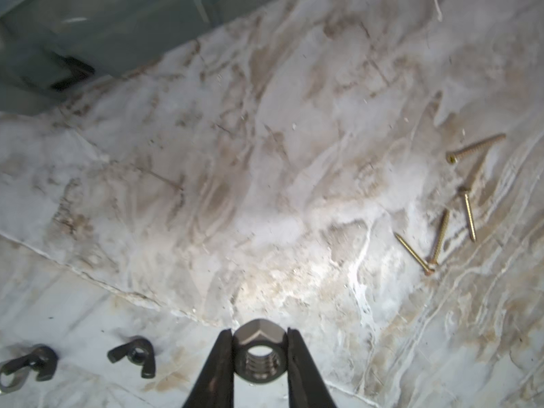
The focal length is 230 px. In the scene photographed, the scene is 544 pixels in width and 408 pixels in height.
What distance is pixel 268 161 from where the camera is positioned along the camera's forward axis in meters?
0.166

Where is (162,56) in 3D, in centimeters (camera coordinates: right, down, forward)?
(-7.4, -9.3, 15.6)

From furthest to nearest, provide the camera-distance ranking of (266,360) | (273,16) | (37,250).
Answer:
(37,250) > (273,16) > (266,360)

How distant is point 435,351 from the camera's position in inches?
7.36

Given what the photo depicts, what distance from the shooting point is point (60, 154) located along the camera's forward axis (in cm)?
16.4

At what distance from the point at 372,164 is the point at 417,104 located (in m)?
0.046

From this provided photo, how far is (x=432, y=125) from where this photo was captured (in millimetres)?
163

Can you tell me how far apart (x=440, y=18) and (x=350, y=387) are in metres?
0.262

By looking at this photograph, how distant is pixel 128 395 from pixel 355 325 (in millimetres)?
210

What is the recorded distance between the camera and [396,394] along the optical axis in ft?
0.632

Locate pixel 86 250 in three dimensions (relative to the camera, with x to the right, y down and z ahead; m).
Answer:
(-0.148, 0.035, 0.175)

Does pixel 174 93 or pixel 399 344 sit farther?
pixel 399 344

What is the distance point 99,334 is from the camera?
0.607 feet

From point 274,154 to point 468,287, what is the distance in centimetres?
17.6

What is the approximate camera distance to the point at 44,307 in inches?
7.15

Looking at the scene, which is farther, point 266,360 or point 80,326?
point 80,326

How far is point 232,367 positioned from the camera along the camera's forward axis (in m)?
0.078

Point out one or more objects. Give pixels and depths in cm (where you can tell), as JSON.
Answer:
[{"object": "silver metal hex nut", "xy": [260, 353]}, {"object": "marble-patterned table", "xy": [293, 177], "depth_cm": 16.8}]
